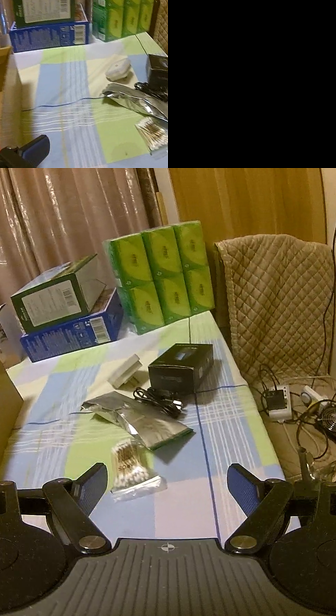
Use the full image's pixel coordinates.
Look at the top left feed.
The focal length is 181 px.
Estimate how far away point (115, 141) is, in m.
0.364
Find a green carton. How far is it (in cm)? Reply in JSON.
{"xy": [44, 2], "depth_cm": 48.2}
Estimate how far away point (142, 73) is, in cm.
53.8
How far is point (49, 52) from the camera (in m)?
0.583
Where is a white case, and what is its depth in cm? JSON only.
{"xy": [118, 68], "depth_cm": 47.4}
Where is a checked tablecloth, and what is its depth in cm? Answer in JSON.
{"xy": [70, 94], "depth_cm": 44.9}
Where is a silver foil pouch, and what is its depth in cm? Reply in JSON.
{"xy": [138, 103], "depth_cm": 39.7}
